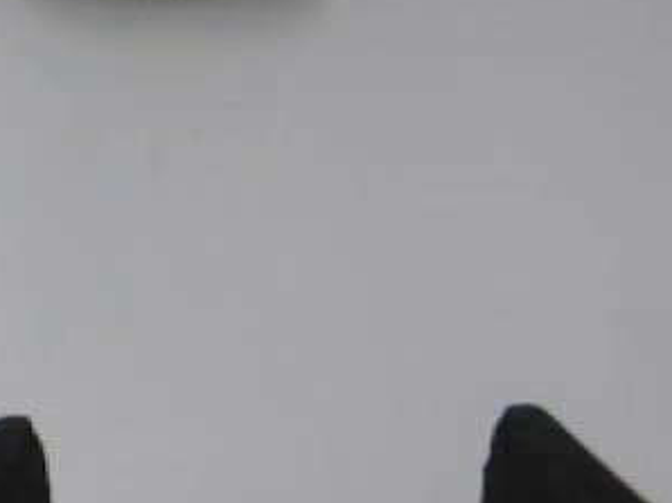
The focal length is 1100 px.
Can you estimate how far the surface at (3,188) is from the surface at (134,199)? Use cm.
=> 5.2 cm
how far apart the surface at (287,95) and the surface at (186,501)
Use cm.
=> 19.1 cm
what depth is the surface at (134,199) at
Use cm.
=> 43.2 cm
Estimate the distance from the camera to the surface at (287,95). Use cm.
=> 47.2 cm
